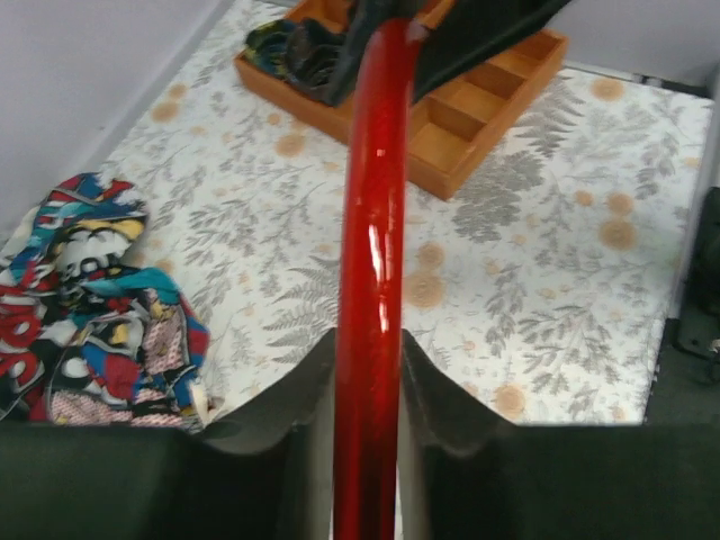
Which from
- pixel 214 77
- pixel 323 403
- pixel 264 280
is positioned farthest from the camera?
pixel 214 77

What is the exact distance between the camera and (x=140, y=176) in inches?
25.11

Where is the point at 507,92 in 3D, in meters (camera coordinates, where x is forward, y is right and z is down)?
(0.599, 0.186, -0.222)

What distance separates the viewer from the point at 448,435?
2.74 inches

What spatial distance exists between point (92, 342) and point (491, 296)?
1.256 feet

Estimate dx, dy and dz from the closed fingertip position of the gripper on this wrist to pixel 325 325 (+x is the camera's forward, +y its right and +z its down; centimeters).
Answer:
(36.1, -3.8, 3.8)

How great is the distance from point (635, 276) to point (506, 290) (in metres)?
0.13

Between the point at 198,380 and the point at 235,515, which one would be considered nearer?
the point at 235,515

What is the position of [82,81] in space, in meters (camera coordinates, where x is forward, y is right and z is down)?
(0.637, -0.360, -0.245)

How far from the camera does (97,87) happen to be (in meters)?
0.66

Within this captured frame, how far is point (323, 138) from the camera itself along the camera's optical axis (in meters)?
0.63

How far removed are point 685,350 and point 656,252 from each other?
110 millimetres

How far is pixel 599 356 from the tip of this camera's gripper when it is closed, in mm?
389

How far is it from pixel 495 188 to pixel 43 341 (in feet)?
1.66

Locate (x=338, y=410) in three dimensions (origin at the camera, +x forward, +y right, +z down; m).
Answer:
(0.097, -0.004, 0.028)

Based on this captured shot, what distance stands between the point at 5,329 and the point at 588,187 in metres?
0.64

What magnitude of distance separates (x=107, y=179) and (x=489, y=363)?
51.6cm

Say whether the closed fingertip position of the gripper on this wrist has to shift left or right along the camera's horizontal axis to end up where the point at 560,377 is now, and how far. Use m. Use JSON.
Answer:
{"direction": "right", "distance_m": 0.190}

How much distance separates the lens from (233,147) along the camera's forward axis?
63.9 centimetres

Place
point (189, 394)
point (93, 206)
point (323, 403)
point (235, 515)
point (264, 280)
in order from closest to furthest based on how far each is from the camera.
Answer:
point (235, 515)
point (323, 403)
point (189, 394)
point (264, 280)
point (93, 206)

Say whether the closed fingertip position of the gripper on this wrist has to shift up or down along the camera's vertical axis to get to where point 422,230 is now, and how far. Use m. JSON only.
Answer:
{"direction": "up", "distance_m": 0.065}

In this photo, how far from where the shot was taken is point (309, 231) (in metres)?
0.57

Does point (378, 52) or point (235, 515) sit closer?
point (235, 515)

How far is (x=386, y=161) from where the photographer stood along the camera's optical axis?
11.1 cm

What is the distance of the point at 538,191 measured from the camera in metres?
0.55

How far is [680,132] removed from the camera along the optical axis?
561 millimetres
